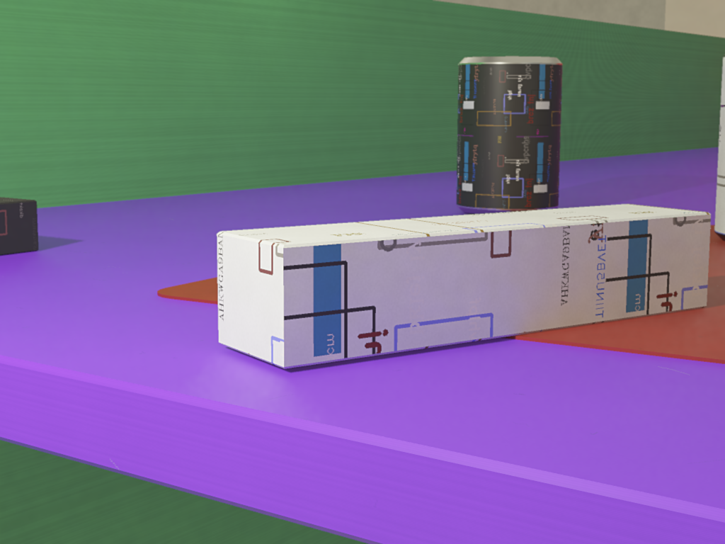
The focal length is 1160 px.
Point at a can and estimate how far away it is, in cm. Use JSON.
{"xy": [508, 134], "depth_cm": 80.1}
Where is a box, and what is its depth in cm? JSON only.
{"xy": [453, 279], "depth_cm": 38.1}
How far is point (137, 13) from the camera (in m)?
0.93
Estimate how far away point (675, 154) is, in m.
1.75
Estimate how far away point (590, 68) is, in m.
1.60
